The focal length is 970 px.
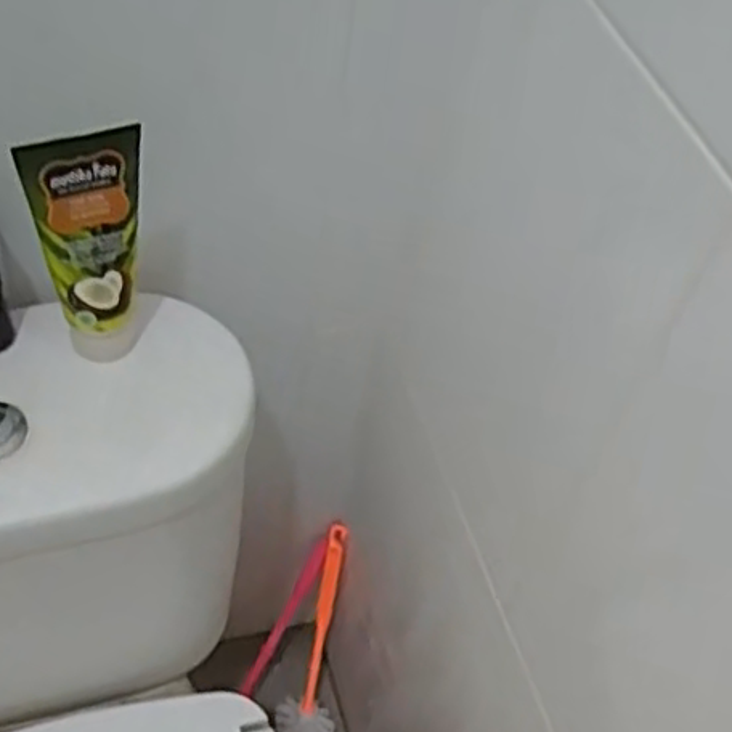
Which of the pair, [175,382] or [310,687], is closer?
[175,382]

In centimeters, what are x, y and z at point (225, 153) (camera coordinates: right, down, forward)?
(-12.2, -18.3, 83.8)

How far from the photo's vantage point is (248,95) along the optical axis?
2.706ft

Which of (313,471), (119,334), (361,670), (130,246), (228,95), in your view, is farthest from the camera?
(361,670)

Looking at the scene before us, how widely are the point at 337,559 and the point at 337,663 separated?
18.0cm

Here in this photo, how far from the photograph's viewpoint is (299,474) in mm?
1051

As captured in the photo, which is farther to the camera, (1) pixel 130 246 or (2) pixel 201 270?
(2) pixel 201 270

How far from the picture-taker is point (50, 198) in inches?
23.15

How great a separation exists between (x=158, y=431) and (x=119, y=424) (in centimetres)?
2.9

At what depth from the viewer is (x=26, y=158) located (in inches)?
22.36

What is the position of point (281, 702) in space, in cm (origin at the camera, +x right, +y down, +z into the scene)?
(-11.3, 45.0, 127.3)

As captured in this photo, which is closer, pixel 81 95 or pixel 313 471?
pixel 81 95

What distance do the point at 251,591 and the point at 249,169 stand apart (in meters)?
0.622

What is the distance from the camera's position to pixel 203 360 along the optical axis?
2.298ft

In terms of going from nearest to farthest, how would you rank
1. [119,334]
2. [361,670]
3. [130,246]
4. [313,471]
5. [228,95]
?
[130,246] → [119,334] → [228,95] → [313,471] → [361,670]

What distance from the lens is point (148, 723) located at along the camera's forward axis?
0.822 metres

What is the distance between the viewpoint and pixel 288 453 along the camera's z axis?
1001 mm

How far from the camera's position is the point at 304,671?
130.6cm

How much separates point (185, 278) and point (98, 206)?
0.249 m

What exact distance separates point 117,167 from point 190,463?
8.13 inches

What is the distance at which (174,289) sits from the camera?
849 mm

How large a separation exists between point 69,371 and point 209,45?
11.42 inches

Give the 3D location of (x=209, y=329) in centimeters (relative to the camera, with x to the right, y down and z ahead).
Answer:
(-11.7, -2.7, 71.8)
